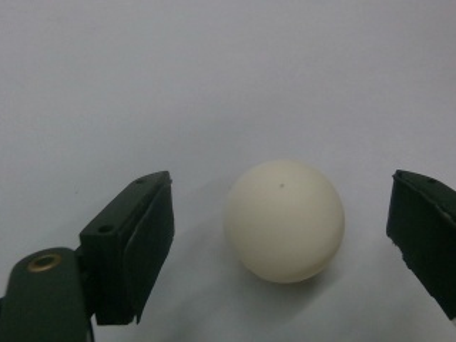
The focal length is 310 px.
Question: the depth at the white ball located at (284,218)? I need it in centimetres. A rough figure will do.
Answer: Approximately 8 centimetres.

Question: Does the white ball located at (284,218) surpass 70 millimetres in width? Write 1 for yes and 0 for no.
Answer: 0

